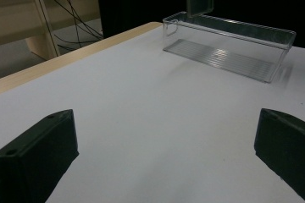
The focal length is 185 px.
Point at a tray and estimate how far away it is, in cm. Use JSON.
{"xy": [229, 46], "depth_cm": 37.8}
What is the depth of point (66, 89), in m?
0.333
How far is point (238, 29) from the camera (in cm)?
40.6
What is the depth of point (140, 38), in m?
0.530
